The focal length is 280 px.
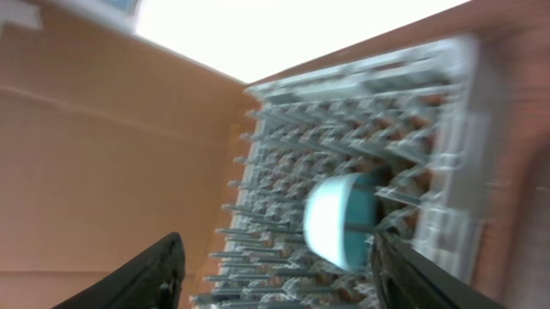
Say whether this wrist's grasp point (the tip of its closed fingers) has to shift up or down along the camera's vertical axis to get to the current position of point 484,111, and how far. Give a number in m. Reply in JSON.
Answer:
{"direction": "up", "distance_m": 0.077}

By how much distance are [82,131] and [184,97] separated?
0.264m

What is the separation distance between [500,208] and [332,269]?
0.764ft

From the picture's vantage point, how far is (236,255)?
63.6 centimetres

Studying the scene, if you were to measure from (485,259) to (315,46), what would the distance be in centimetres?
46.7

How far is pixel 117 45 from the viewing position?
69.5 cm

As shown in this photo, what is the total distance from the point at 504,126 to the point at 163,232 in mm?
768

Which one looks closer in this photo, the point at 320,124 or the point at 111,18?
the point at 320,124

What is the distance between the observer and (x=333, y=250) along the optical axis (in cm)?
30.3

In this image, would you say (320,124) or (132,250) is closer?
(320,124)

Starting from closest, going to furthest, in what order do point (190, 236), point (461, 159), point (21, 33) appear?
point (461, 159) → point (21, 33) → point (190, 236)

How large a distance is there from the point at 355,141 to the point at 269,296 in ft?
1.091

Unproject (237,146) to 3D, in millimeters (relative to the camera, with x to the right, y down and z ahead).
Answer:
(-104, -21, 838)

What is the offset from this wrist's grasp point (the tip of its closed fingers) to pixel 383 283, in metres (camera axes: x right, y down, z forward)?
(0.032, 0.003, -0.015)

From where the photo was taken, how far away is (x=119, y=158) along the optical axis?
2.316ft

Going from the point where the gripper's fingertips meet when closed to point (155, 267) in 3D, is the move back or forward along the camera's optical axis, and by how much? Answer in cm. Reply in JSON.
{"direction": "back", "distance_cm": 1.9}

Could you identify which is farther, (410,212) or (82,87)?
(82,87)

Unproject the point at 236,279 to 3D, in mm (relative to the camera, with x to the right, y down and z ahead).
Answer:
(-77, 270, 595)

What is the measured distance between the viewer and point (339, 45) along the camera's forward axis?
557 millimetres

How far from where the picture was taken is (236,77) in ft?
2.792

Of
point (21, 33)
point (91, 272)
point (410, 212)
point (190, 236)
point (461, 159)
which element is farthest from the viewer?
point (190, 236)

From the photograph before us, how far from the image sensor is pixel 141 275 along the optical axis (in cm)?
6.9

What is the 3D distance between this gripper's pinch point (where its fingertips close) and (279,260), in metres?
0.463

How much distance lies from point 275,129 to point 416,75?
30.4 cm

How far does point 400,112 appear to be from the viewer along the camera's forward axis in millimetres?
399

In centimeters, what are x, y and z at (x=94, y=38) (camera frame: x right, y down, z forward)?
(-43.0, -27.9, 66.9)

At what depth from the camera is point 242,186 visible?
0.701 meters
